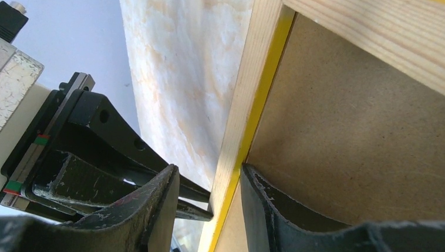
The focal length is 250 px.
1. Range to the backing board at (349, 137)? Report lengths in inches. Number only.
3.5
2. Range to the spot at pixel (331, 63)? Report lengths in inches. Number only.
3.4
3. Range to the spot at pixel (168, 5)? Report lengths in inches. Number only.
8.3
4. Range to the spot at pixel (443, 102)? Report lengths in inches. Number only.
2.5
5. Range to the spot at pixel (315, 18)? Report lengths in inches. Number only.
3.2
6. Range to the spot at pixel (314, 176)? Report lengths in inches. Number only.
4.2
